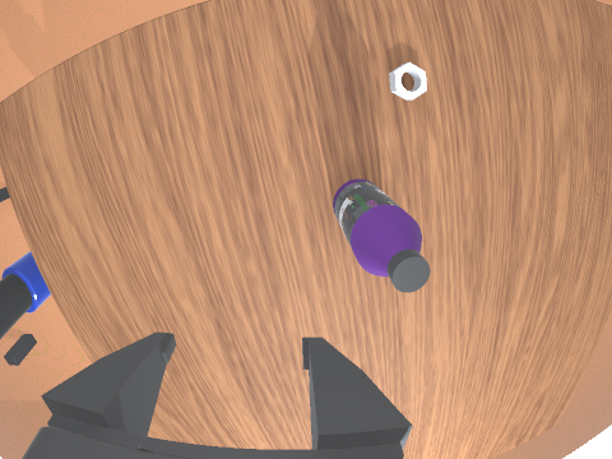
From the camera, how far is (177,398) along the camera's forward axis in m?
0.50

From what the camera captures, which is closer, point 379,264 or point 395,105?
point 379,264

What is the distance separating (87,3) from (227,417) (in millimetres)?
1359

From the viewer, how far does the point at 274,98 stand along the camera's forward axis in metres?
0.34

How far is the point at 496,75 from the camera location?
13.37 inches

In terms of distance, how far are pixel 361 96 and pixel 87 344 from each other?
1.915 ft

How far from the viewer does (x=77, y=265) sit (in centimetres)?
39.4

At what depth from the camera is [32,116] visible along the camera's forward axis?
1.016 ft

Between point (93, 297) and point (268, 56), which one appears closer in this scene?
point (268, 56)

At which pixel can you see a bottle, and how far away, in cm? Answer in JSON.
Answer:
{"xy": [381, 235], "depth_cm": 25.0}

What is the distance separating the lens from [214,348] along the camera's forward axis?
45.9 cm

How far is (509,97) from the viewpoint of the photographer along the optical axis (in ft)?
1.15

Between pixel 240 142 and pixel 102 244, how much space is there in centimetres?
24.3

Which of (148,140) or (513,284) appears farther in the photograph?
(513,284)

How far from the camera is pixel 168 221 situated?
38.1 cm

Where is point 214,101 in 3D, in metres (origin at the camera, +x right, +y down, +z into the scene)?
(-0.103, -0.146, 0.335)

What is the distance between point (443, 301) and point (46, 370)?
2.11 metres

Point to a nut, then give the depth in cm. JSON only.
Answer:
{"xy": [417, 78], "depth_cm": 32.8}

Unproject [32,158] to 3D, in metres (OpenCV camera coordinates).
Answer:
(-0.388, -0.101, 0.331)
